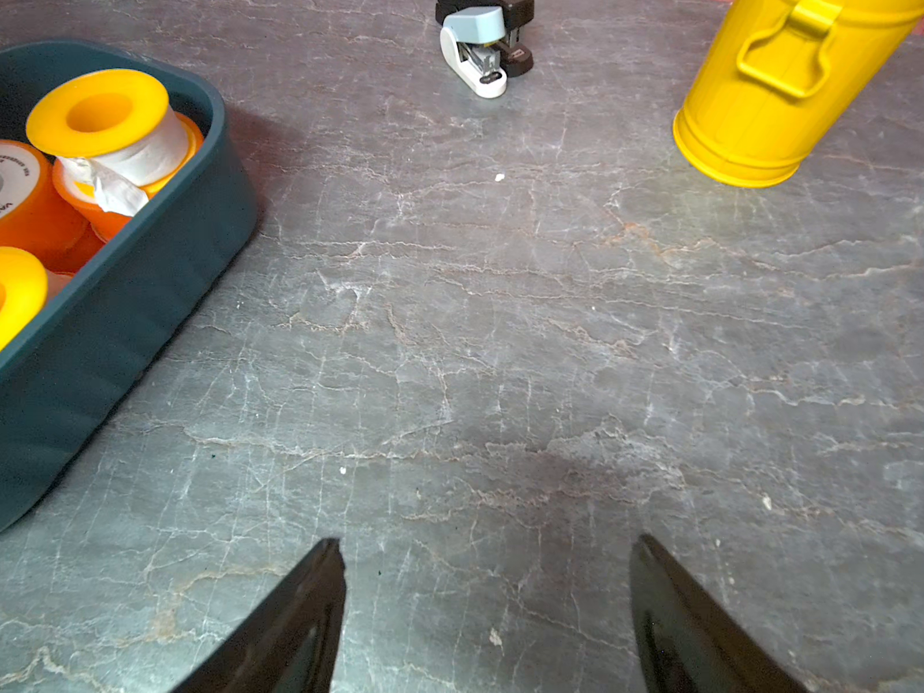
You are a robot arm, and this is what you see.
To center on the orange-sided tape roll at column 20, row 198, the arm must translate left.
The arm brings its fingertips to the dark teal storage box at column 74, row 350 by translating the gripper 17.1 cm to the left, 1.1 cm up and 7.9 cm forward.
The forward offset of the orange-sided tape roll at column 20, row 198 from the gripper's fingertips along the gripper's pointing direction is 13.2 cm.
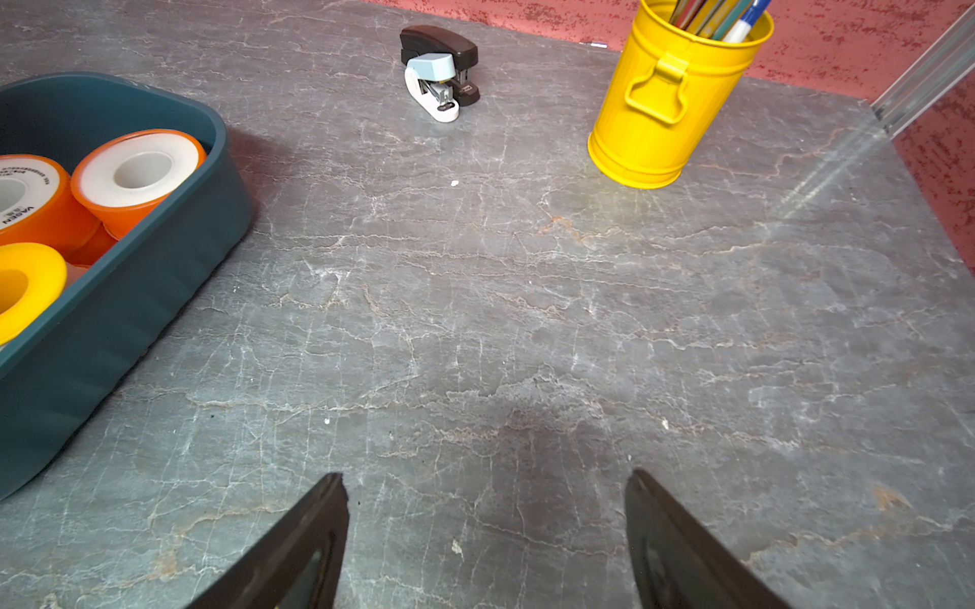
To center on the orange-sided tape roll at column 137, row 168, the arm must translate left.
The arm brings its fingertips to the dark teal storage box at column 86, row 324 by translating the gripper 19.2 cm to the left, 0.3 cm up and 7.8 cm forward.
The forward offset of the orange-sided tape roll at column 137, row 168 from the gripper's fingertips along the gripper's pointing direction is 16.6 cm.
